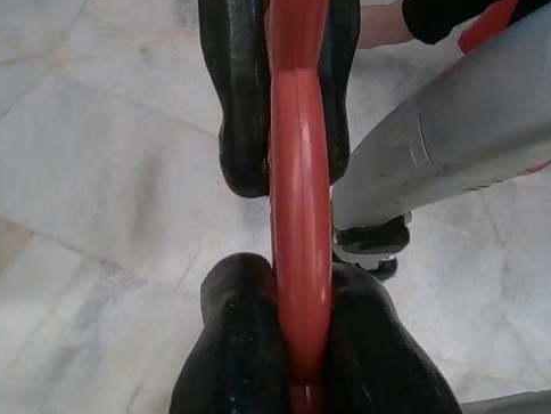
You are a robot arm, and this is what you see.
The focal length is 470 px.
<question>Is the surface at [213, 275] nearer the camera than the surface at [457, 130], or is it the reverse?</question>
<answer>the surface at [213, 275]</answer>
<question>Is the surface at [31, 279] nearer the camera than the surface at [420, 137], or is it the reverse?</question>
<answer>the surface at [420, 137]</answer>
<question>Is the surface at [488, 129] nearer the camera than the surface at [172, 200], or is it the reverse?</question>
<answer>the surface at [488, 129]</answer>
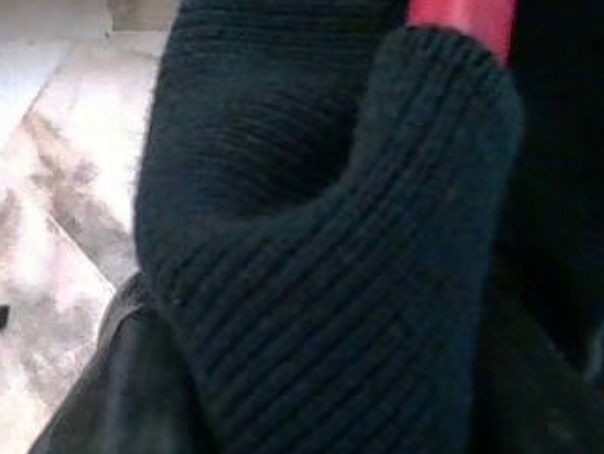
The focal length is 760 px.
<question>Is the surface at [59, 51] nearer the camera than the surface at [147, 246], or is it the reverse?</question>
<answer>the surface at [147, 246]</answer>
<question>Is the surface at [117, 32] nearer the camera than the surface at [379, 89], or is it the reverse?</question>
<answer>the surface at [379, 89]</answer>
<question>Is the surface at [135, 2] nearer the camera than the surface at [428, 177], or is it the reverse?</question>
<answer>the surface at [428, 177]</answer>
